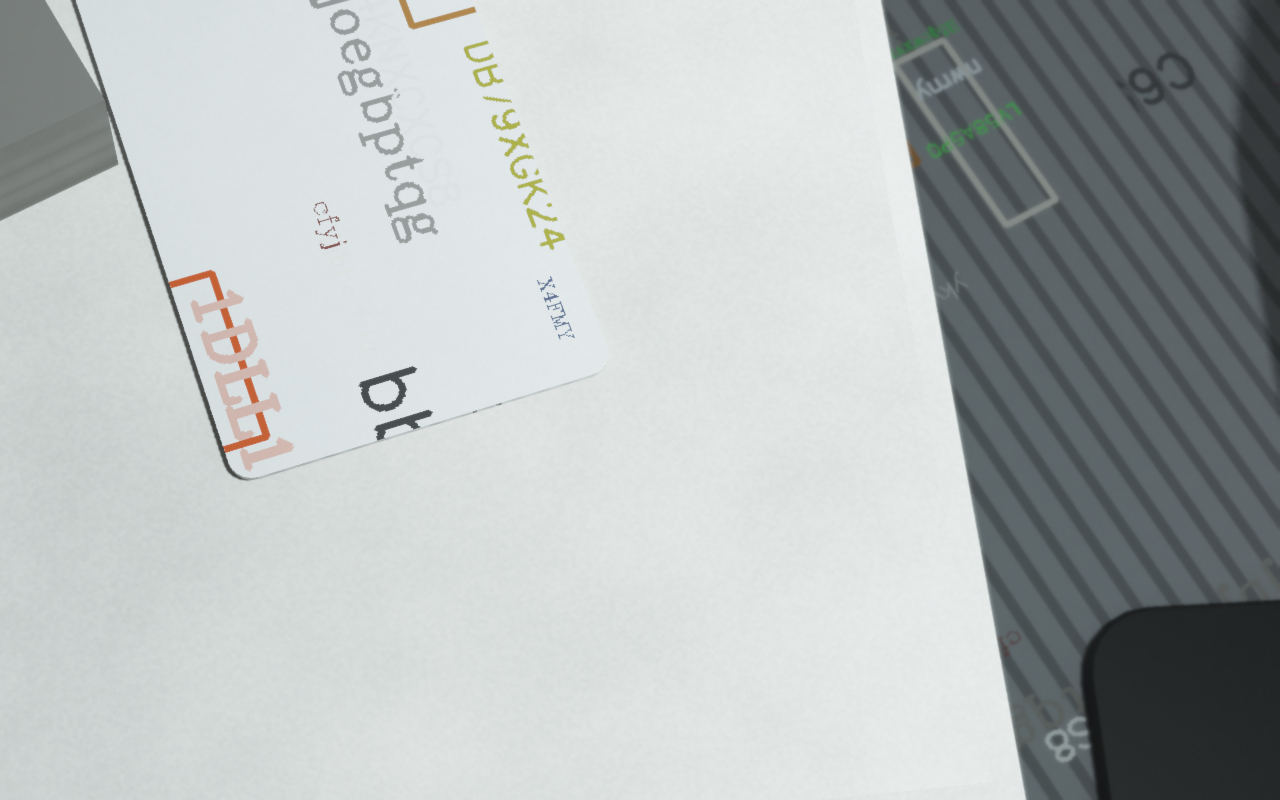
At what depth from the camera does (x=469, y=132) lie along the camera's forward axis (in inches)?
15.05

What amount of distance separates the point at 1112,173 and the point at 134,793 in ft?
2.373

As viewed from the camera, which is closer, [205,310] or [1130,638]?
[205,310]

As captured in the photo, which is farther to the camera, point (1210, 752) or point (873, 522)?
point (1210, 752)

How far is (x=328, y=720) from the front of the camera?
0.348 m

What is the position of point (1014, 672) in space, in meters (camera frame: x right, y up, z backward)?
(0.130, -0.094, -0.932)

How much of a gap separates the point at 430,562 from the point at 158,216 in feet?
0.207

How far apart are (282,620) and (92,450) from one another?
0.035 meters

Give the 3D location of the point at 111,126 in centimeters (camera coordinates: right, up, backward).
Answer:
(-7.4, 3.8, -37.9)

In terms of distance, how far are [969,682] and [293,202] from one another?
11.4 centimetres

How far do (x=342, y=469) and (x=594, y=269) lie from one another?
4.6 centimetres

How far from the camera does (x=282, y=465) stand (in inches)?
14.20

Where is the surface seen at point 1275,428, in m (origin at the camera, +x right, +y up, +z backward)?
(0.230, -0.010, -0.975)

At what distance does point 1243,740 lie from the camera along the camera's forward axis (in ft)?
3.012

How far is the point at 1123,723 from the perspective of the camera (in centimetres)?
91.7

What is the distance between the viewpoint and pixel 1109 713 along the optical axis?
36.14 inches

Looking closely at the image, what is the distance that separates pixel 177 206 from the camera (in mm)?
374

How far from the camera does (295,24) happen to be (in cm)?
38.7

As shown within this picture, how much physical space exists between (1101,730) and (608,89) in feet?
1.883

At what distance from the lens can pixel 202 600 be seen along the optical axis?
35.3 centimetres
